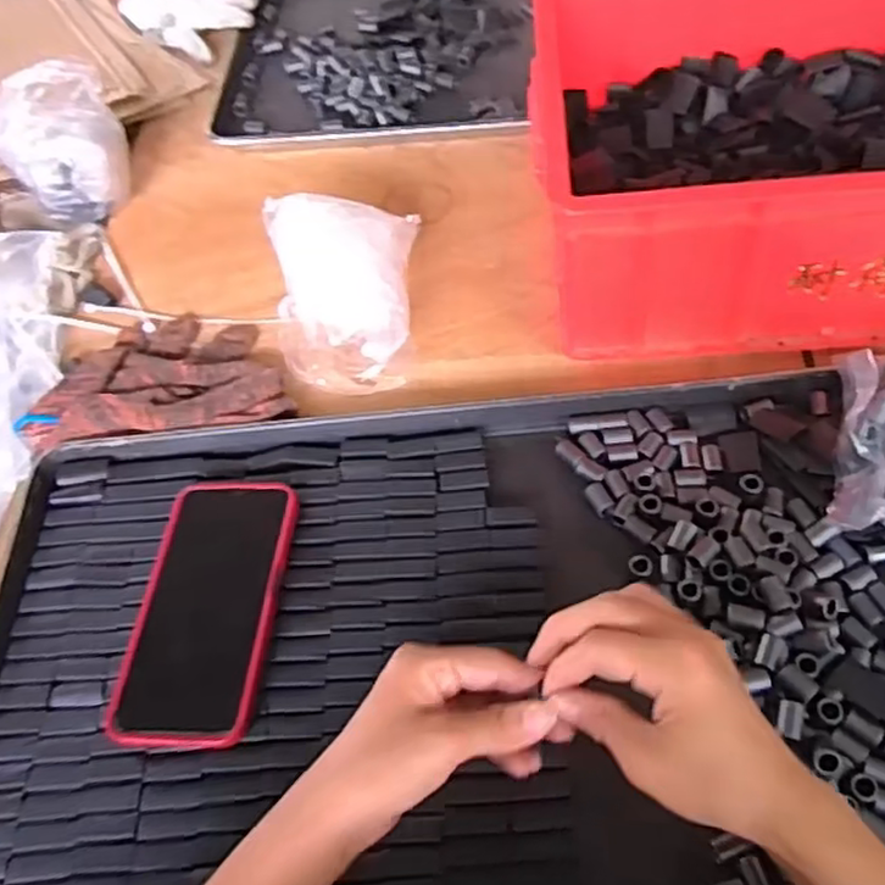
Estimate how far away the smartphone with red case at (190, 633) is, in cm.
48.4
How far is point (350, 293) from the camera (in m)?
0.585
